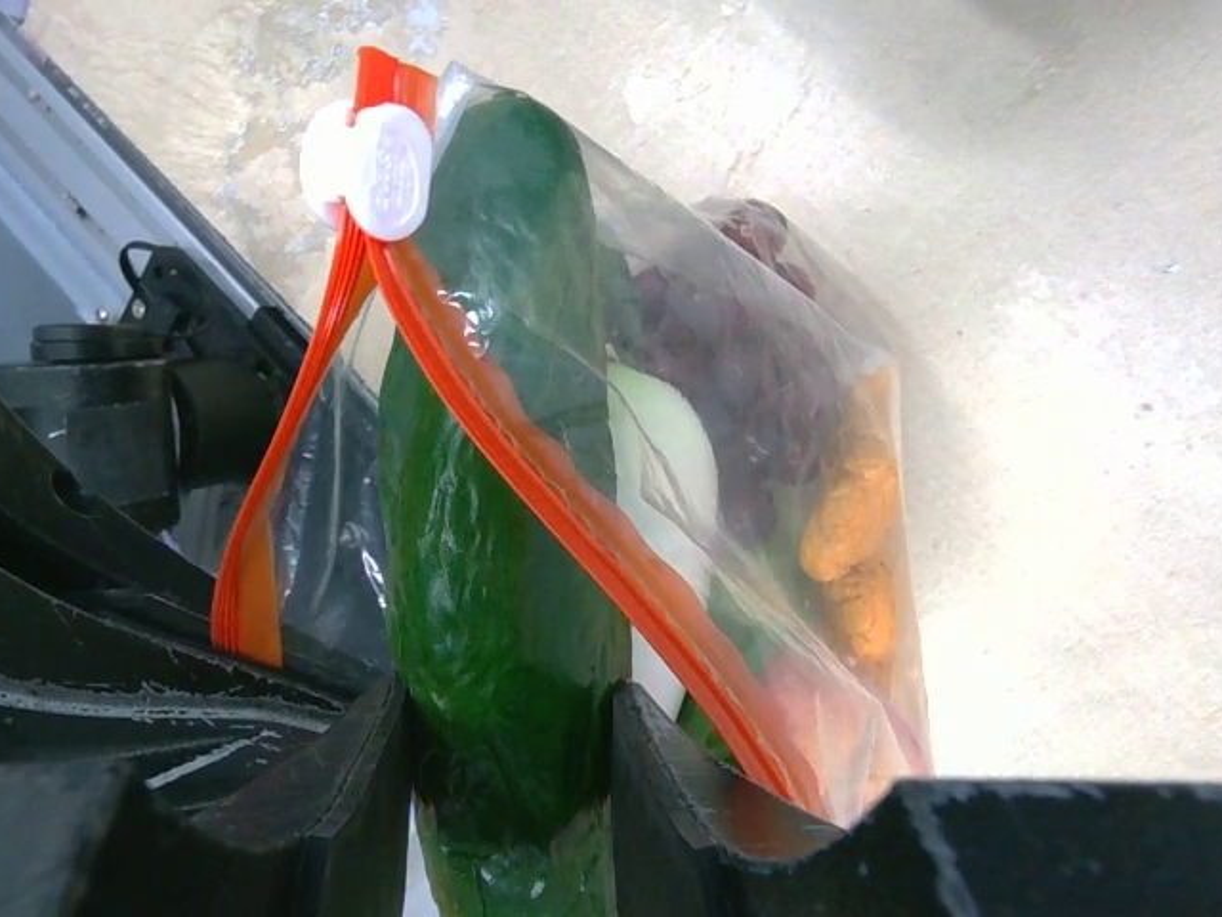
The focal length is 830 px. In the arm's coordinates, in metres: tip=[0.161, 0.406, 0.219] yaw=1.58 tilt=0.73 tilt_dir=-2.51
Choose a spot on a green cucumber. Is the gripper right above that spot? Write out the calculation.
Green cucumber: pixel (497, 554)
Spot straight below the gripper: (754, 485)
Error right in the image ≈ 0.011 m, after correcting for the viewing angle (in raw pixels, the point is left of the landing spot)
Error up in the image ≈ 0.030 m, after correcting for the viewing angle (in raw pixels, the point is below the landing spot)
Image right, in the arm's axes = (cos(yaw), sin(yaw)) = (cos(1.58), sin(1.58)) = (-0.009, 1.000)
Image up, in the arm's axes = (-sin(yaw), cos(yaw)) = (-1.000, -0.009)
Move = error right · image right + error up · image up = 0.011 · (-0.009, 1.000) + 0.030 · (-1.000, -0.009) = (-0.030, 0.011) m
Goal = tip + move = (0.161, 0.406) + (-0.030, 0.011) = (0.131, 0.417) m
Distance to move = √((-0.030)² + 0.011²) = 0.032 m
Lined up (within 0.02 m)? 0.032 ≥ 0.02, so no
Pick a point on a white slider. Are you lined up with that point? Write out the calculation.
White slider: pixel (365, 170)
Spot straight below the gripper: (754, 485)
Error right in the image ≈ -0.006 m
Error up in the image ≈ 0.080 m
Image right, in the arm's axes = (cos(yaw), sin(yaw)) = (cos(1.58), sin(1.58)) = (-0.009, 1.000)
Image up, in the arm's axes = (-sin(yaw), cos(yaw)) = (-1.000, -0.009)
Move = error right · image right + error up · image up = -0.006 · (-0.009, 1.000) + 0.080 · (-1.000, -0.009) = (-0.080, -0.007) m
Goal = tip + move = (0.161, 0.406) + (-0.080, -0.007) = (0.081, 0.399) m
Distance to move = √((-0.080)² + (-0.007)²) = 0.080 m
Lined up (within 0.02 m)? 0.080 ≥ 0.02, so no
